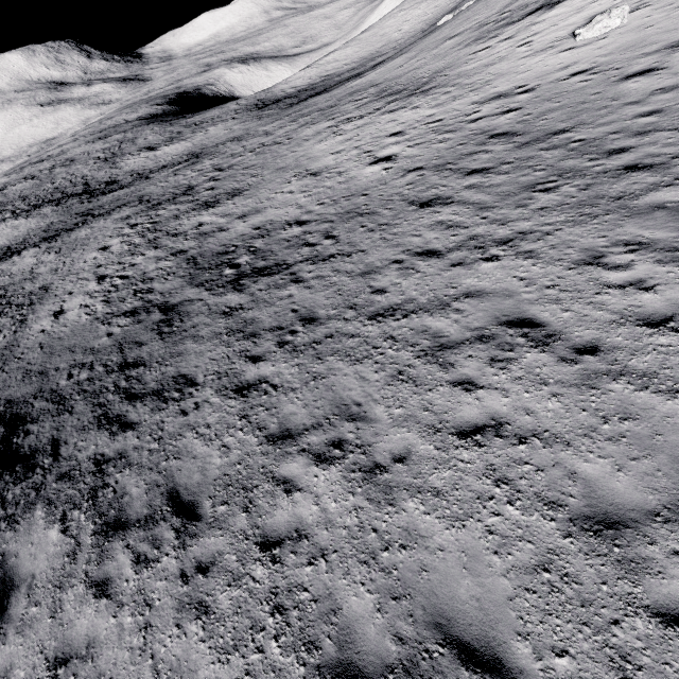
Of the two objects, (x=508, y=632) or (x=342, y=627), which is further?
(x=342, y=627)

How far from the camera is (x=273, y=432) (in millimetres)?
7836

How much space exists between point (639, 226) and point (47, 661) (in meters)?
14.9

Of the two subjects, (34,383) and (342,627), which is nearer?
(342,627)

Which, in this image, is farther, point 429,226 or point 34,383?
point 34,383

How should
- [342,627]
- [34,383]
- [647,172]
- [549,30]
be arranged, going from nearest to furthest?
[342,627], [647,172], [34,383], [549,30]

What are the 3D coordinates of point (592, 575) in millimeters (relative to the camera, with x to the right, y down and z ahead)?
(3293, 3072, 4418)

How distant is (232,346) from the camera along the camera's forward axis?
10.7 m

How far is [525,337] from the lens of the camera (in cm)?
718

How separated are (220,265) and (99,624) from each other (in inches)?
494

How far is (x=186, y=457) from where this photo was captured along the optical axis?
26.9 ft

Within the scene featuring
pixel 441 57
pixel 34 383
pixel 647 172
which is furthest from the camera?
pixel 441 57

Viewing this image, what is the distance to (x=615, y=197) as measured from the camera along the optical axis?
886 centimetres

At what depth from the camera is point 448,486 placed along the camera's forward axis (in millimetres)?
5773

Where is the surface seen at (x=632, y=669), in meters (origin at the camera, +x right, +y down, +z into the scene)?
(3.28, 3.69, 3.79)

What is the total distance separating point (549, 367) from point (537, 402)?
0.84m

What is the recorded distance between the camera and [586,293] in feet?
24.1

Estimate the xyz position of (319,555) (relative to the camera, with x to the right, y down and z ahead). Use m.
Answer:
(-0.33, 3.63, 5.71)

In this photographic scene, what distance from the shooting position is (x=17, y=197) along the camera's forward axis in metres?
52.0

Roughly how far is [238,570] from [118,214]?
3246 cm

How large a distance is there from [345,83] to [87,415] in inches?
1727

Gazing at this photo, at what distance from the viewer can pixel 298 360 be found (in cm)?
923

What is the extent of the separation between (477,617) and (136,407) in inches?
389
